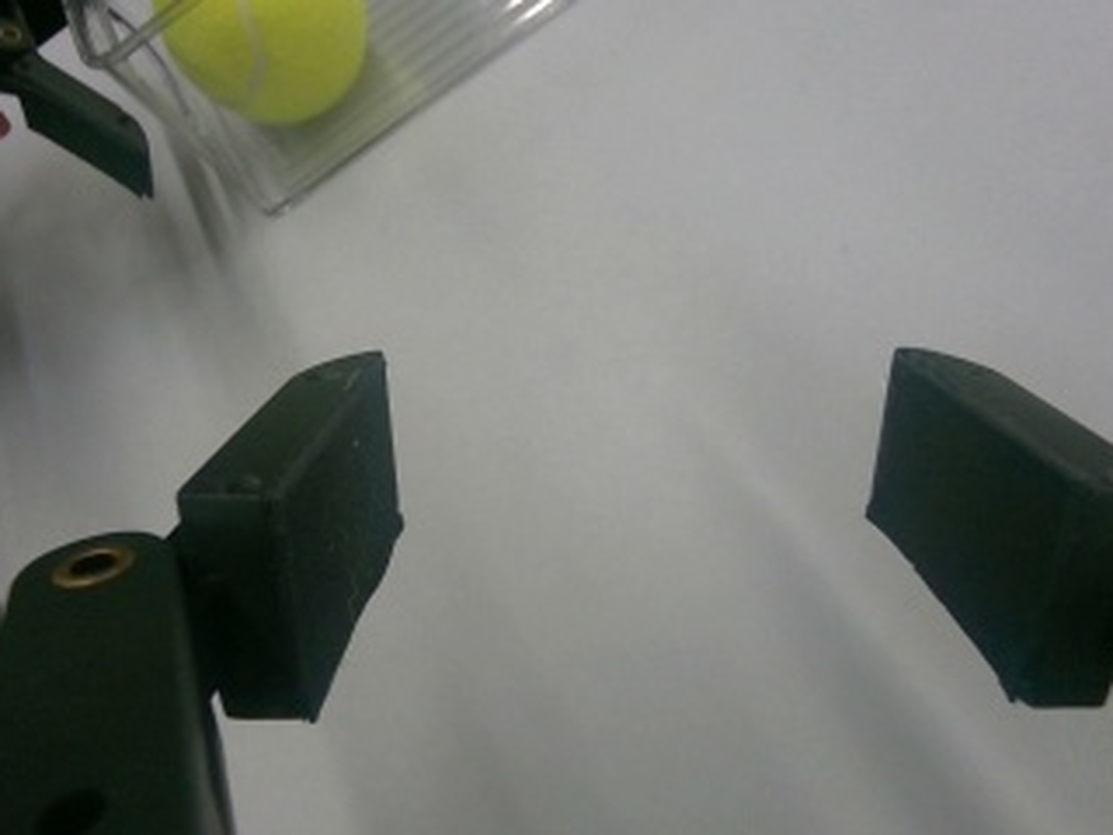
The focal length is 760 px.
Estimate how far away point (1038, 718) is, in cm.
14.1
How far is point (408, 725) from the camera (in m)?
0.180
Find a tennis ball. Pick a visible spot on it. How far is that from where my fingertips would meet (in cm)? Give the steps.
Where the fingertips would meet: at (642, 461), depth ≈ 11.2 cm
Tennis ball: at (269, 53), depth ≈ 24.0 cm
Ahead = object depth − fingertip depth = 24.0 − 11.2 = 12.8 cm
Right of the fingertips ≈ -10.9 cm
Down from the fingertips ≈ -12.3 cm
Straight-line distance = √(ahead² + right² + down²) = √(12.8² + (-10.9)² + (-12.3)²) = 20.8 cm
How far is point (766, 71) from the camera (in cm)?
22.7
